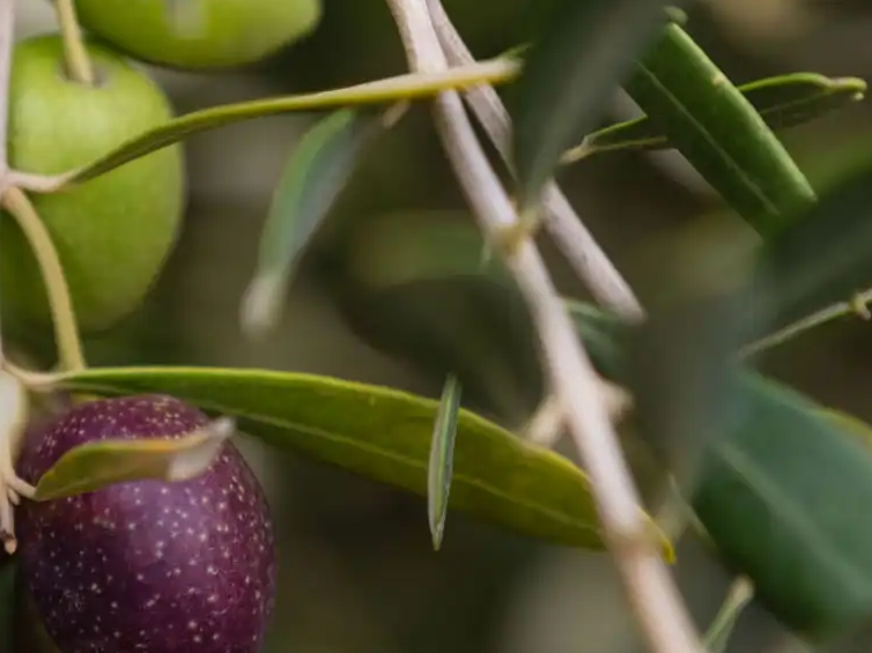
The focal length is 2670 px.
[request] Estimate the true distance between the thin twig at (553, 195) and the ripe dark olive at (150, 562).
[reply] About 3.8 cm, straight-line.
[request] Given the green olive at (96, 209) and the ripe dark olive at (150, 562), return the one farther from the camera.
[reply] It's the green olive.
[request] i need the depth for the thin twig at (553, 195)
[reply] I'd say 18.9 cm.
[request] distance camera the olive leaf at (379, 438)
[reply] Around 18.5 cm.
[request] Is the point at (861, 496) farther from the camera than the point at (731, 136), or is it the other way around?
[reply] The point at (731, 136) is the more distant one.
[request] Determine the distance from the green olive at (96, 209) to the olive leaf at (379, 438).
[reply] 3.5 cm or so.
